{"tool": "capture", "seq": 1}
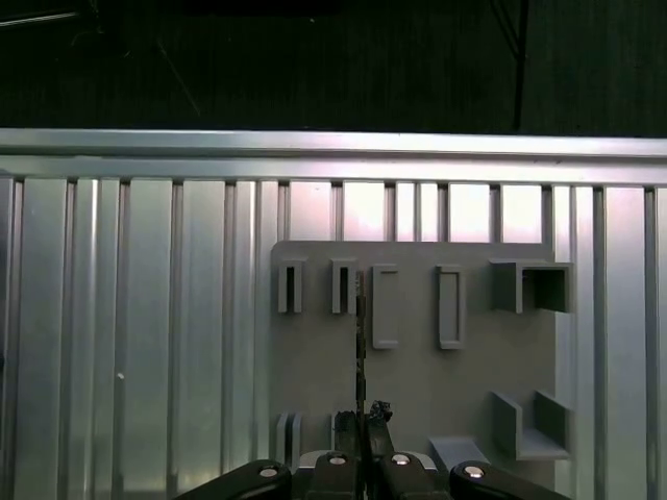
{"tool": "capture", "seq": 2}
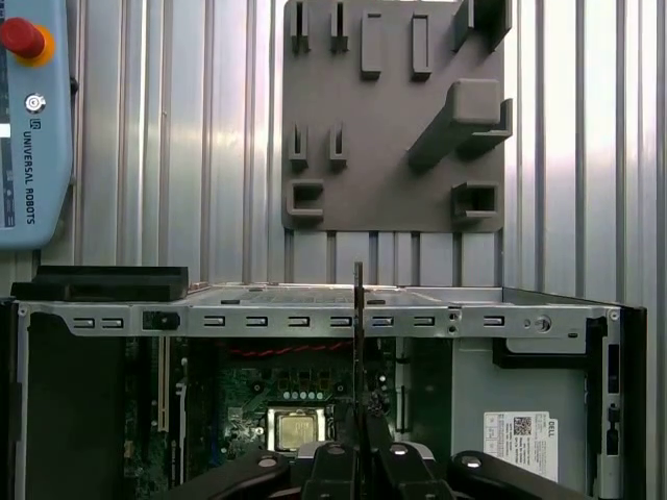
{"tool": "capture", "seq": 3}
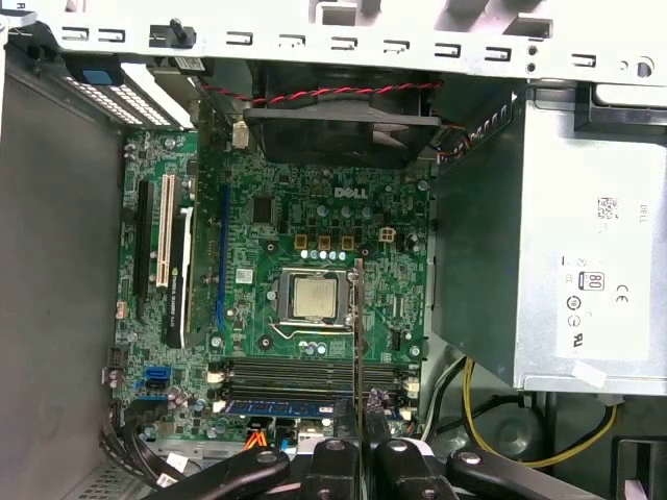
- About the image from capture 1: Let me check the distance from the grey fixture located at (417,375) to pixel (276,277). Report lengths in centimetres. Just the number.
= 12.4
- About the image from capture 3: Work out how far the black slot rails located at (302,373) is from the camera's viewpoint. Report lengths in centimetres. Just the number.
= 32.2
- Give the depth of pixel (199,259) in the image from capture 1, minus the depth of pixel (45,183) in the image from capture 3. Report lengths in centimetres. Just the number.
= 6.2
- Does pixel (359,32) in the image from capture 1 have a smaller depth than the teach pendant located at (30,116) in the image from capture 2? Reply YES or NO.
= NO
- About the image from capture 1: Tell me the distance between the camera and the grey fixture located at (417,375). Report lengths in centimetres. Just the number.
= 29.8
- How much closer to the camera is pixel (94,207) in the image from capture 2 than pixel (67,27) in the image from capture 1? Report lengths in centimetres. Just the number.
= 70.8
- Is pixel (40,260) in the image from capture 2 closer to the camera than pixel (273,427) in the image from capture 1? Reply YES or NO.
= NO
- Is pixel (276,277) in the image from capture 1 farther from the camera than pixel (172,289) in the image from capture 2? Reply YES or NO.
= YES
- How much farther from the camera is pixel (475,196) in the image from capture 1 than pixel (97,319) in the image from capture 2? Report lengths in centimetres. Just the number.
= 9.5
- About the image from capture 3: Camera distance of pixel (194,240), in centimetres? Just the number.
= 25.4
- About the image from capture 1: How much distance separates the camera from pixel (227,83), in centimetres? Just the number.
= 109.8
